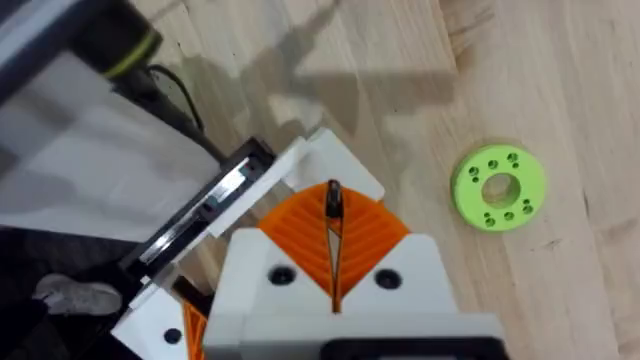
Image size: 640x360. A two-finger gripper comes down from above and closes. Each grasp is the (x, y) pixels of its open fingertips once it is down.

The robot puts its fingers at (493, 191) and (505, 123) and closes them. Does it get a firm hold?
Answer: Yes

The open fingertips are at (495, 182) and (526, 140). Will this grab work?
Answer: Yes

